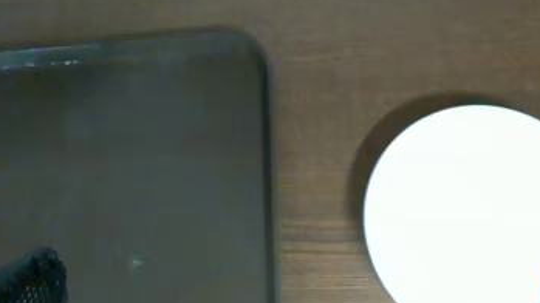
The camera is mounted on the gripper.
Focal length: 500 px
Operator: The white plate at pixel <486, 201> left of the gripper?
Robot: No.
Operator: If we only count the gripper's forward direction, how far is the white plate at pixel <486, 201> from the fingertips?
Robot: That'd be 0.273 meters.
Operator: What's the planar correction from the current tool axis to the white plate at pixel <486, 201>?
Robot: It's 0.152 meters right and 0.185 meters down in the gripper's frame.
